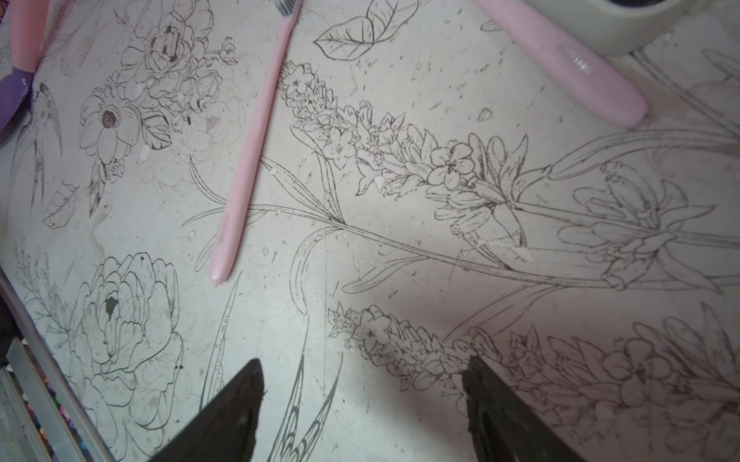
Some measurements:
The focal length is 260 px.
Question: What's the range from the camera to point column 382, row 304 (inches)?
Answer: Around 5.1 inches.

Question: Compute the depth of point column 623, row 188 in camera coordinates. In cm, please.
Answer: I'd estimate 10.2 centimeters.

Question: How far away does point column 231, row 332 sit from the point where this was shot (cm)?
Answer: Somewhere near 15.9 centimeters.

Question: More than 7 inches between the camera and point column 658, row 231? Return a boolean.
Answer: false

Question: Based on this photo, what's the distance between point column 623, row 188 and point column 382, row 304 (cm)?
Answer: Best guess: 10.9 centimeters.

